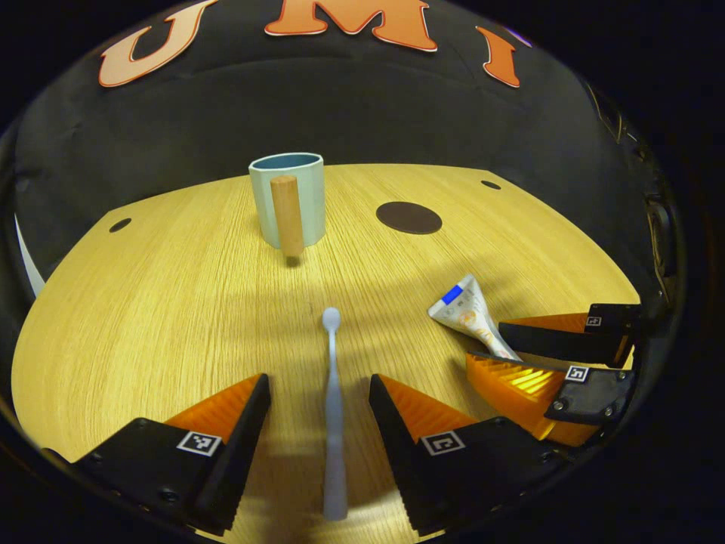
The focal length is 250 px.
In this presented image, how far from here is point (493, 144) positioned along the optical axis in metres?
0.54

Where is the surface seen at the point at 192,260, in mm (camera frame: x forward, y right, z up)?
(229, -194, 17)

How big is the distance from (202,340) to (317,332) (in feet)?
0.32

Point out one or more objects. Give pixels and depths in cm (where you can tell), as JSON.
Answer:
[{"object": "cup", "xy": [287, 202]}, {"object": "counter", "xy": [148, 302], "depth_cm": 17.3}, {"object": "toothbrush", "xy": [333, 408], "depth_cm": 13.3}]

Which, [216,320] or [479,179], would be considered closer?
[216,320]

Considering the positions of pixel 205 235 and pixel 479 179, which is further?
pixel 479 179

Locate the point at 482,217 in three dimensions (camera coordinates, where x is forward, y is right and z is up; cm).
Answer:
(35.9, 20.5, 10.1)

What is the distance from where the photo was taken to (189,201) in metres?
0.35

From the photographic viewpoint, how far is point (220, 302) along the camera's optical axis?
190 millimetres

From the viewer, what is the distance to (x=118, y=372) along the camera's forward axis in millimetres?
109

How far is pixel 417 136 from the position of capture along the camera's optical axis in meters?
0.49

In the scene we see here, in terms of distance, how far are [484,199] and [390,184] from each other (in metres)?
0.20

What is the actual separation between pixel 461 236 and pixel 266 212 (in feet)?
0.81

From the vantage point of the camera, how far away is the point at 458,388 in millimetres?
152

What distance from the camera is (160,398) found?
109 millimetres

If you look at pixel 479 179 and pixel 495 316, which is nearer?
pixel 495 316

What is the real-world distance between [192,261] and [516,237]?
0.46 metres

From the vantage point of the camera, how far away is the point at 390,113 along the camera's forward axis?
16.93 inches
